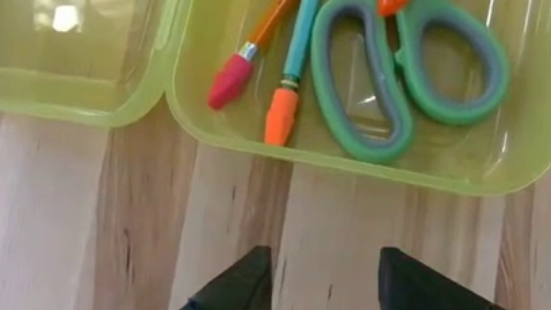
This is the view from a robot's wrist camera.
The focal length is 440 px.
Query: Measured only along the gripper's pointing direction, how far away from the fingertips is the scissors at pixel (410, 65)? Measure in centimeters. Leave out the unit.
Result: 8.5
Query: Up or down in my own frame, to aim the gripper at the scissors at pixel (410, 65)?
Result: up
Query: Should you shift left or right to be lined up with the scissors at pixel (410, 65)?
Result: right
